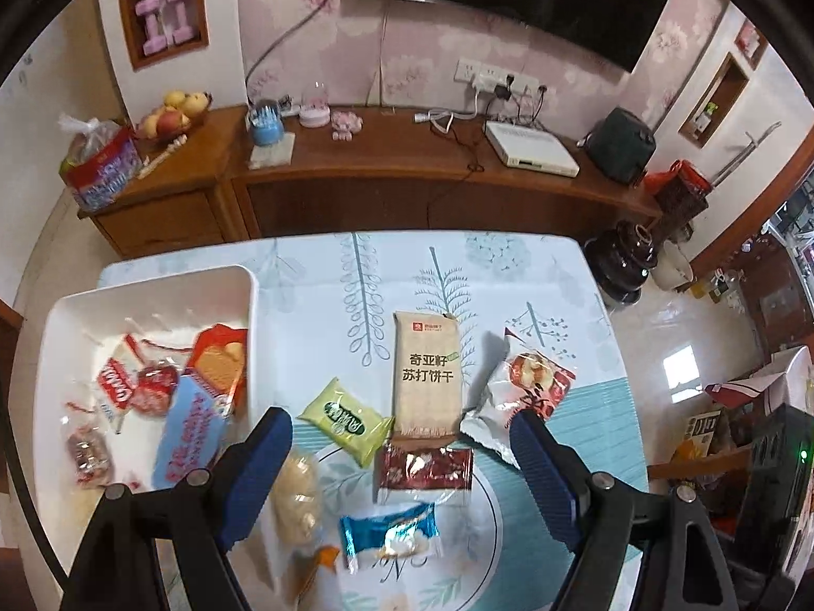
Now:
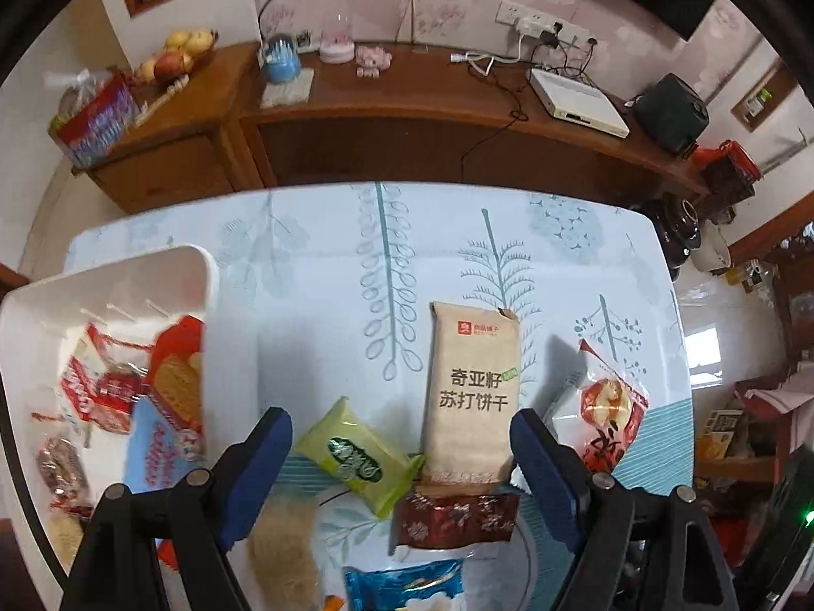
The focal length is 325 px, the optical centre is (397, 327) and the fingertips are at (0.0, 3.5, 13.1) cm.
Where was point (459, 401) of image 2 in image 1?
[416, 376]
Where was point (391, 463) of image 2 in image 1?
[371, 422]
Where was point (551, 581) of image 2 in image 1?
[518, 538]
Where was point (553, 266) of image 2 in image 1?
[486, 283]
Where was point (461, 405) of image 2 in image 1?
[419, 378]
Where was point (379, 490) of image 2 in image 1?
[362, 441]
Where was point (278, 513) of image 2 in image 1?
[288, 468]
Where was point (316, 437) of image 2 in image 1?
[315, 405]
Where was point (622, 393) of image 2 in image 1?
[543, 363]
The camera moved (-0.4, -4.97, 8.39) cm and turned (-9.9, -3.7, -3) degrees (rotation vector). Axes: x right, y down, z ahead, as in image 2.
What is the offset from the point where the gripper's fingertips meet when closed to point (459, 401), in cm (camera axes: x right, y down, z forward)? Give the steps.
Same point in image 1: (416, 376)
Lens distortion: small
Corrected for the turn = (416, 376) rotated by (9.9, 3.7, 3) degrees = (436, 321)
Parallax in y = 321 - 401 = -80 px
Pixels from centre = 321 - 327 = -6 px
Depth = (focal length · move down - pixels from centre · move ahead) / parallax = (325 · (-4.97) - (-6) · 8.39) / (-80) = (-1615.25 - (-50.34)) / (-80) = -1564.91 / (-80) = 19.6 cm
Right of the camera ≈ 3.8 cm
Down from the camera ≈ 4.6 cm
From the fingertips = (right, down, depth) - fingertips = (3.8, 4.6, 19.6) - (0.0, 3.5, 13.1) = (3.8, 1.1, 6.5) cm
Would closing now pinch that exact spot? no
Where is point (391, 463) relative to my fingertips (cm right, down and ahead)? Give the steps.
Same point in image 1: (371, 422)
Lens distortion: small
Corrected for the turn = (371, 422) rotated by (9.9, 3.7, 3) degrees = (389, 362)
Parallax in y = 362 - 463 = -101 px
Pixels from centre = 362 - 327 = 35 px
Depth = (focal length · move down - pixels from centre · move ahead) / parallax = (325 · (-4.97) - 35 · 8.39) / (-101) = (-1615.25 - 293.65) / (-101) = -1908.9 / (-101) = 18.9 cm
Right of the camera ≈ -0.4 cm
Down from the camera ≈ 8.4 cm
From the fingertips = (right, down, depth) - fingertips = (-0.4, 8.4, 18.9) - (0.0, 3.5, 13.1) = (-0.4, 4.9, 5.8) cm
Would closing now pinch that exact spot? no
